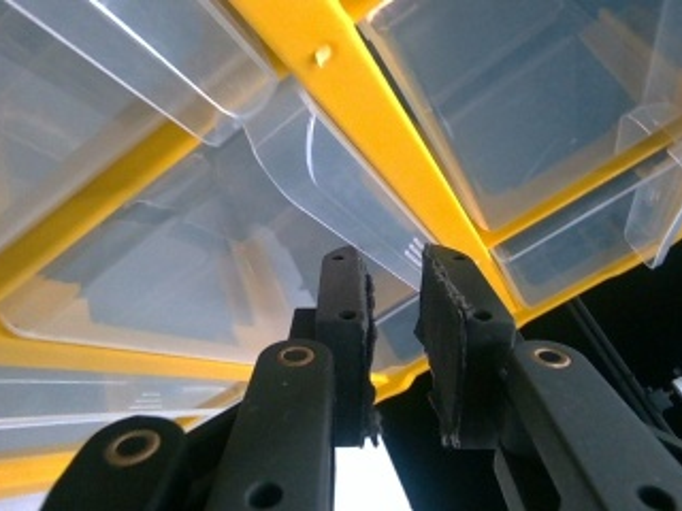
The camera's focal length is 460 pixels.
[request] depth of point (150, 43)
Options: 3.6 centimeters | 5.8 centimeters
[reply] 5.8 centimeters
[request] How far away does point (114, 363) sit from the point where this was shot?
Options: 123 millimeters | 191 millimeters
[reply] 123 millimeters
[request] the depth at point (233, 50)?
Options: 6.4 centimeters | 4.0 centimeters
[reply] 6.4 centimeters
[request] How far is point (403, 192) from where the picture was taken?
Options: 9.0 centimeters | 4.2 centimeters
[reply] 9.0 centimeters
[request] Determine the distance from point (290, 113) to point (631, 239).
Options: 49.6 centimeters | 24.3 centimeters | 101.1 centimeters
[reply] 24.3 centimeters
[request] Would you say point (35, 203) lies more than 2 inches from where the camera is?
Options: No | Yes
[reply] Yes
